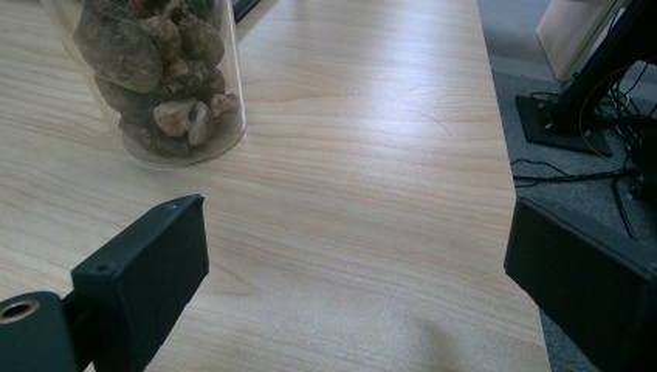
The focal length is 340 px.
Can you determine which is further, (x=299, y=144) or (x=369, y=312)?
(x=299, y=144)

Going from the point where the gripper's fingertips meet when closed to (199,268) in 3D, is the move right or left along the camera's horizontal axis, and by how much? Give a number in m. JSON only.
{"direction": "left", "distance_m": 0.042}

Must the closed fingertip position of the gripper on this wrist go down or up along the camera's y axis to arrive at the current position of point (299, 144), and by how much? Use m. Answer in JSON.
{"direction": "up", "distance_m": 0.027}

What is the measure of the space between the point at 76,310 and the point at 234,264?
7.1 centimetres

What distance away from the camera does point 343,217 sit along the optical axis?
0.145 meters

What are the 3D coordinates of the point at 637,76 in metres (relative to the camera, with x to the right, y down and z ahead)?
(1.465, -0.515, 1.584)

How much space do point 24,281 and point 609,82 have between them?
1.533m

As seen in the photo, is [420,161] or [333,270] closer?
[333,270]

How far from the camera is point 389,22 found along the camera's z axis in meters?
0.282

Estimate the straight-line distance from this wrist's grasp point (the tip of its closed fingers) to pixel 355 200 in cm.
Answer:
4.0

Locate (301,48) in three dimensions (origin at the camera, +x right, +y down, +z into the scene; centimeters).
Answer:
(-1.9, -9.9, 24.3)

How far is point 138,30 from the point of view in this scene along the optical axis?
0.380 ft

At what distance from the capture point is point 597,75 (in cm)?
112.2

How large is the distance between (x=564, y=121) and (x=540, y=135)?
106 mm

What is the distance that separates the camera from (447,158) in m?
0.174

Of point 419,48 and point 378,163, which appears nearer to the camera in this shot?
point 378,163

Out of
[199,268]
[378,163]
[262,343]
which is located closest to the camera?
[199,268]

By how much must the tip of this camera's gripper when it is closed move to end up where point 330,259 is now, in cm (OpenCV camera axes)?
(-0.8, 2.2, 1.9)

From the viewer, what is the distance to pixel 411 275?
129 mm

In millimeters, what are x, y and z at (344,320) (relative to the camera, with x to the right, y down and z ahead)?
(6, 46, 116)

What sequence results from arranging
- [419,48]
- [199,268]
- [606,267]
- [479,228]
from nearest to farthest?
1. [606,267]
2. [199,268]
3. [479,228]
4. [419,48]

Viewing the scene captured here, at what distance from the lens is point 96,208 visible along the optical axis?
0.460 feet

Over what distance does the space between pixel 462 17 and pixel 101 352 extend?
34.0cm

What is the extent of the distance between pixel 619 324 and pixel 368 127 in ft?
0.462

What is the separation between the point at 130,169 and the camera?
0.155 m

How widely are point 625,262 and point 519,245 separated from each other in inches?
1.07

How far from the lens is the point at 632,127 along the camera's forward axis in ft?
4.339
